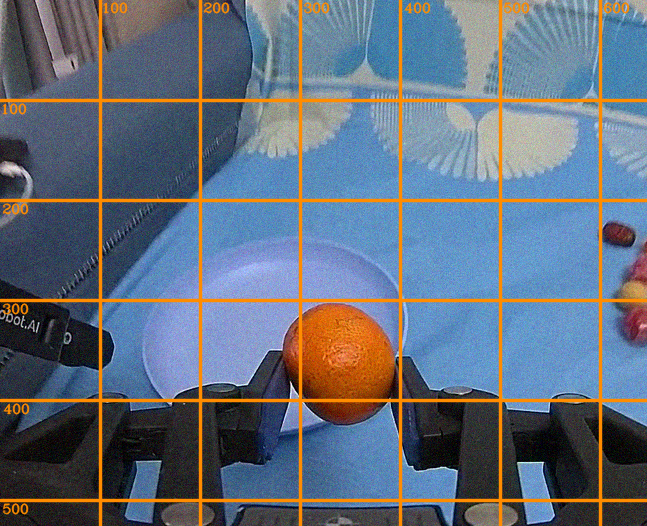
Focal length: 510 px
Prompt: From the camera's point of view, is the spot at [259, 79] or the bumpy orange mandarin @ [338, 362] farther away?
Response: the spot at [259, 79]

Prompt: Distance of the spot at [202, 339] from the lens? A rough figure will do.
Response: 40 cm

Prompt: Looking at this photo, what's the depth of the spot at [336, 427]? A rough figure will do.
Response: 33 cm

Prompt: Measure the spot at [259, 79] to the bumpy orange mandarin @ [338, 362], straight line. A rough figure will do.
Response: 63 cm

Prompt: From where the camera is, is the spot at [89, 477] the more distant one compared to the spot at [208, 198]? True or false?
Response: false

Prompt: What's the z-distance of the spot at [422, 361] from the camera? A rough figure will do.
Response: 37 cm

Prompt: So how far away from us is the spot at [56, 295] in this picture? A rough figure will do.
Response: 39 cm

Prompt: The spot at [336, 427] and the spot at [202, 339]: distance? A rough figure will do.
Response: 13 cm

